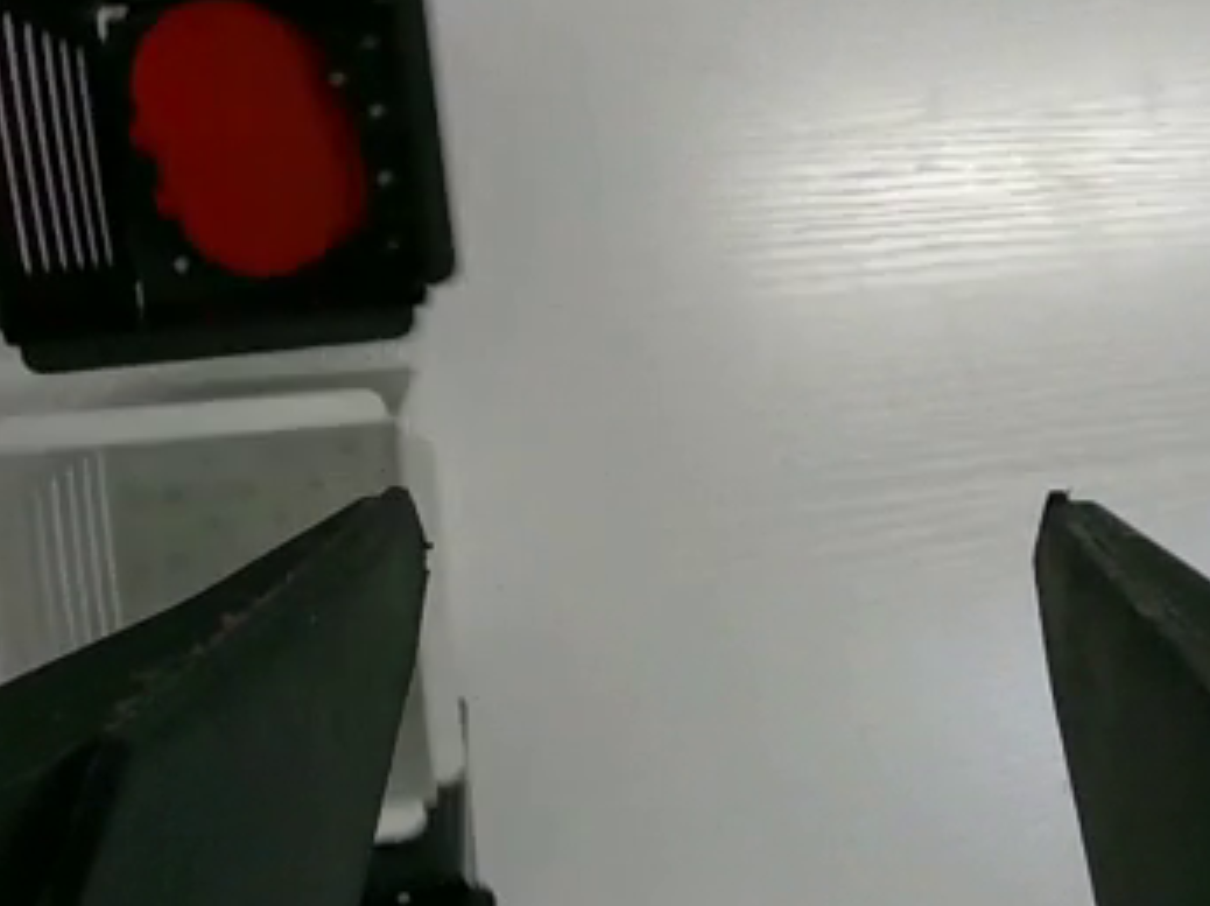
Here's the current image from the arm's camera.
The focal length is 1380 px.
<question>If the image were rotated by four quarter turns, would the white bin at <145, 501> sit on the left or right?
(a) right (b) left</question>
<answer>(b)</answer>
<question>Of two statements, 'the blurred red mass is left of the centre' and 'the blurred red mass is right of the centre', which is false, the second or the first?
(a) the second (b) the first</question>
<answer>(a)</answer>
